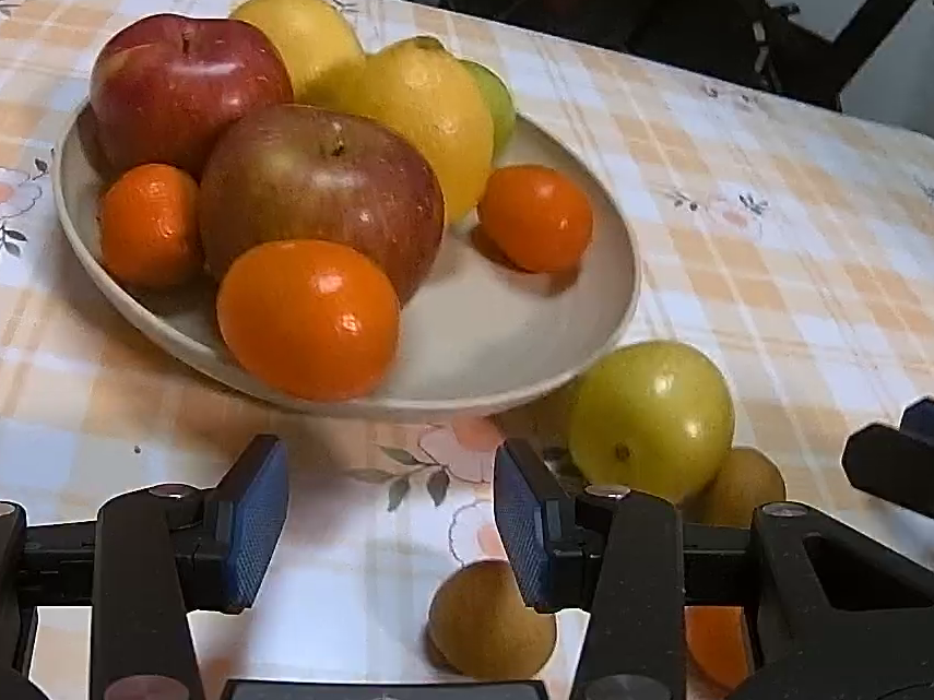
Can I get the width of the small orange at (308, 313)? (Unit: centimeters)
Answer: 3.9 cm
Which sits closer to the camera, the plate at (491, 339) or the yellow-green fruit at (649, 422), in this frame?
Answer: The yellow-green fruit
